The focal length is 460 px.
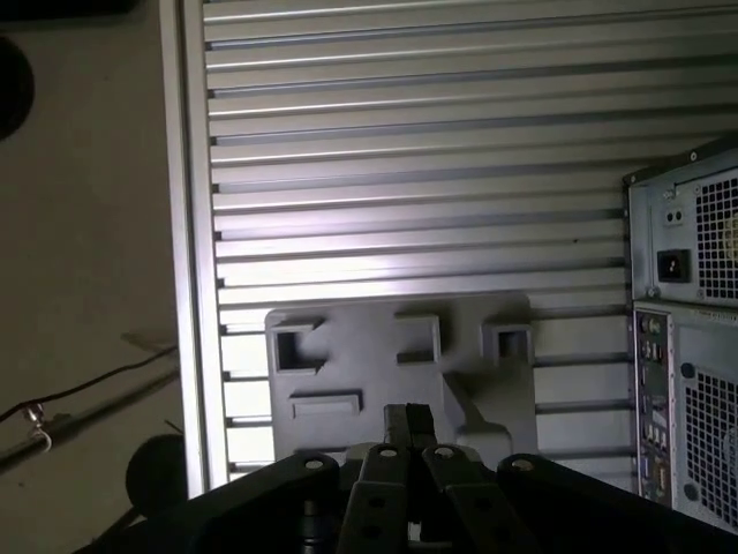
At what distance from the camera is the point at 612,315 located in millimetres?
373

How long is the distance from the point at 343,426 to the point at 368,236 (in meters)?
0.158

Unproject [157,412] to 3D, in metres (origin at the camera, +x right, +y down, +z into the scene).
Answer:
(-0.572, 0.352, 1.220)

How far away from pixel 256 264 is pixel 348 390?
130 mm

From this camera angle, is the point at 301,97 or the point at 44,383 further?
the point at 44,383

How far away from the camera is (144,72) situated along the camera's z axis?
3.921 ft

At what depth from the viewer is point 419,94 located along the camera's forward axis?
37.3 centimetres

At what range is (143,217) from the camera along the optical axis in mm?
1205

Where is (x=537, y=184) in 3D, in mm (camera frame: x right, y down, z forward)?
(138, -80, 372)

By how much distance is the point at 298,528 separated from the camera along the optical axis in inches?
4.03

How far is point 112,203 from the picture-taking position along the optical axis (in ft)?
3.965

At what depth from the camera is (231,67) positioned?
1.245ft

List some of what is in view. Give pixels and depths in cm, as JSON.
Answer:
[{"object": "grey tray", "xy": [369, 369], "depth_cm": 37.4}]

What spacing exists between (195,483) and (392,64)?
0.389 metres

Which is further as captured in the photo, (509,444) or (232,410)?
(232,410)

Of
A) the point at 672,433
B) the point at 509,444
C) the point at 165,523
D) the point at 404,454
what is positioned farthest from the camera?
the point at 672,433

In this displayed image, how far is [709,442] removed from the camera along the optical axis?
282mm

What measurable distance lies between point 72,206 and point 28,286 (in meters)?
0.255
